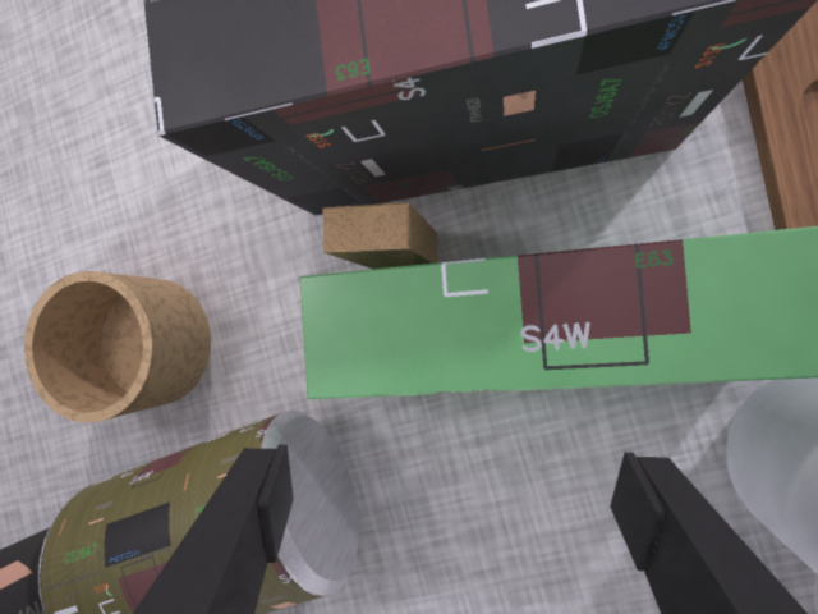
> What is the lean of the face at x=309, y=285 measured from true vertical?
approx. 90°
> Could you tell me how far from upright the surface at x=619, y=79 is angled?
approx. 0°
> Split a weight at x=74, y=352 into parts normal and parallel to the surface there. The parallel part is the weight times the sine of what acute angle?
approx. 90°
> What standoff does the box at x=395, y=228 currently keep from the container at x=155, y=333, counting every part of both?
approx. 9.3 cm
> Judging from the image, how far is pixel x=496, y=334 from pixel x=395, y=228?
approx. 5.1 cm
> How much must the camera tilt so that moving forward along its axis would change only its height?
approx. 12°
